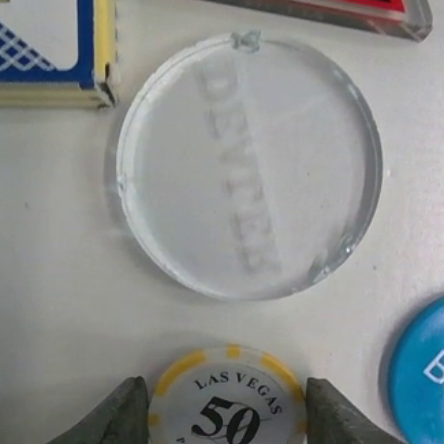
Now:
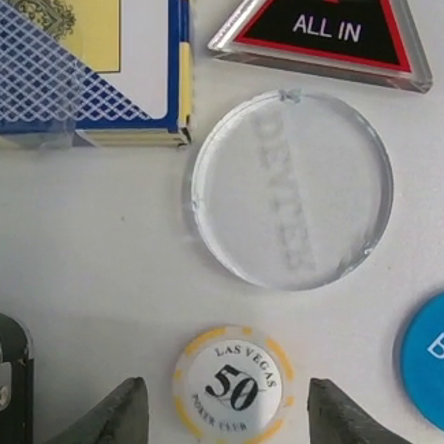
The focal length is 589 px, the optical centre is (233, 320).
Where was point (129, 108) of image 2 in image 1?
[23, 54]
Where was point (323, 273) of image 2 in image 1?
[291, 277]
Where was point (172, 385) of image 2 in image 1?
hidden
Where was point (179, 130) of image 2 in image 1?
[96, 85]
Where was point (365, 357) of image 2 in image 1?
[345, 381]
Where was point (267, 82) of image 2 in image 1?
[214, 23]
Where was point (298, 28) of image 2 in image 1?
out of view
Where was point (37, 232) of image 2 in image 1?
out of view
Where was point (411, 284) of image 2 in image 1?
[402, 289]
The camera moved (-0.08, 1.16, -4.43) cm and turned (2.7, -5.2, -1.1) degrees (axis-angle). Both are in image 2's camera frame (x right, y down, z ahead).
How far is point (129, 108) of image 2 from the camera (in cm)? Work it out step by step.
Match in image 1: (23, 54)
Lens distortion: small
Corrected for the turn = (23, 54) rotated by (-2.7, 5.2, 1.1) degrees = (90, 90)
Disparity in x = 90 - 129 = -39 px
Pixels from centre = 90 - 233 = -143 px
Depth = (focal length * move right - pixels from centre * move ahead) / disparity = (589 * (-0.08) - (-143) * (-4.43)) / (-39) = (-47.12 - 633.49) / (-39) = -680.61 / (-39) = 17.5 cm
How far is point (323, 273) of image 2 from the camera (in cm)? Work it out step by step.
Match in image 1: (291, 277)
Lens distortion: small
Corrected for the turn = (291, 277) rotated by (-2.7, 5.2, 1.1) degrees = (346, 306)
Disparity in y = 306 - 273 = 33 px
Pixels from centre = 306 - 320 = -14 px
Depth = (focal length * move down - pixels from centre * move ahead) / disparity = (589 * 1.16 - (-14) * (-4.43)) / 33 = (683.24 - 62.02) / 33 = 621.22 / 33 = 18.8 cm
